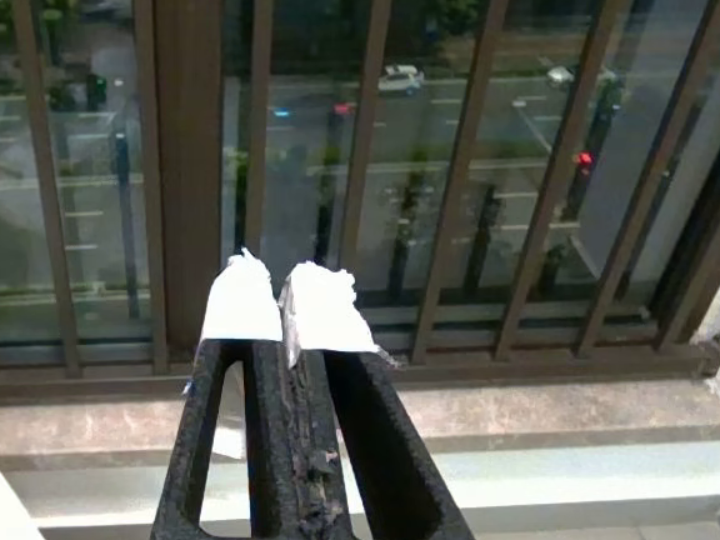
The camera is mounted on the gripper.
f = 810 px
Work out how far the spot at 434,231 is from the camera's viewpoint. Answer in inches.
44.0 in or so.
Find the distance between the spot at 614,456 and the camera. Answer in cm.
132.6 cm or so.
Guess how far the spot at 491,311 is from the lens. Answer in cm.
Depth: 124.2 cm.
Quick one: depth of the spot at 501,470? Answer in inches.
The depth is 51.3 in.
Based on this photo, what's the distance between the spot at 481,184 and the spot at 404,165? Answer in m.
Approximately 0.112 m.
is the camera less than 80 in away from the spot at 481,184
Yes
